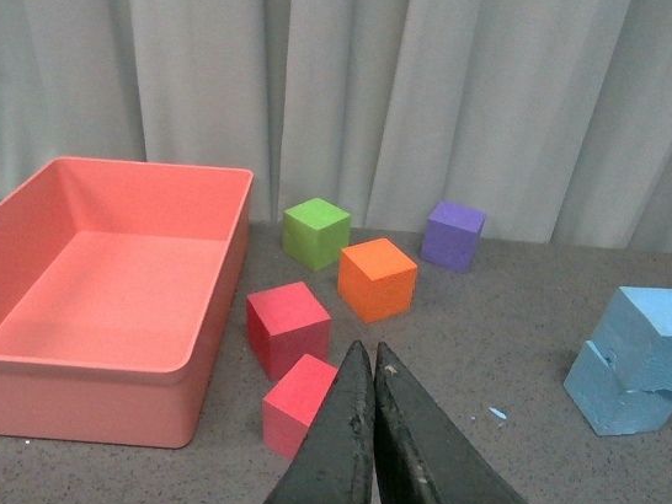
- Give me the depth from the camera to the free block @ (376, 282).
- 49.8 centimeters
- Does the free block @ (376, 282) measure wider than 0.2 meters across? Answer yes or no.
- no
